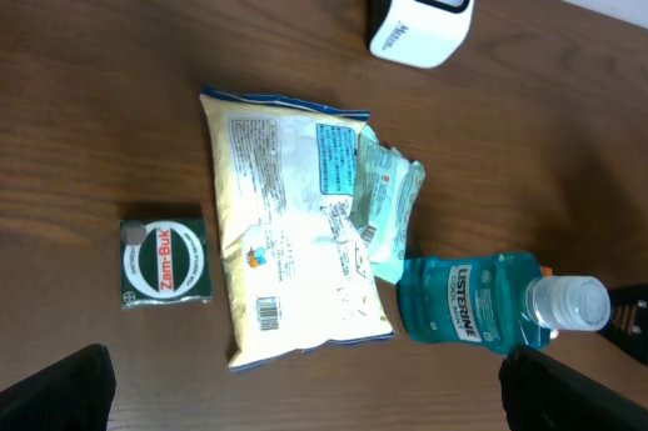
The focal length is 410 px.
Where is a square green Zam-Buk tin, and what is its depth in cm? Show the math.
Location: (163, 244)
Edges: (121, 265), (207, 260)
Apparent span = √((207 − 121)² + (265 − 260)²) = 86 px
True span ≈ 5.9 cm
Depth = focal length × true span ÷ apparent span = 410 × 5.9 ÷ 86 = 28.1 cm
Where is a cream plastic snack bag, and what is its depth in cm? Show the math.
Location: (295, 262)
Edges: (284, 98), (310, 348)
Apparent span = √((310 − 284)² + (348 − 98)²) = 251 px
True span ≈ 19.4 cm
Depth = focal length × true span ÷ apparent span = 410 × 19.4 ÷ 251 = 31.7 cm
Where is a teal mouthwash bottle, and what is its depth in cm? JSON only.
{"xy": [484, 301], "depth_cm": 28.6}
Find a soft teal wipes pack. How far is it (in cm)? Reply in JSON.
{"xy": [390, 176], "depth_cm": 36.0}
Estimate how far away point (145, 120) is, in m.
0.327
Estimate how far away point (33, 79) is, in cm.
30.3
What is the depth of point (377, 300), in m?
0.321
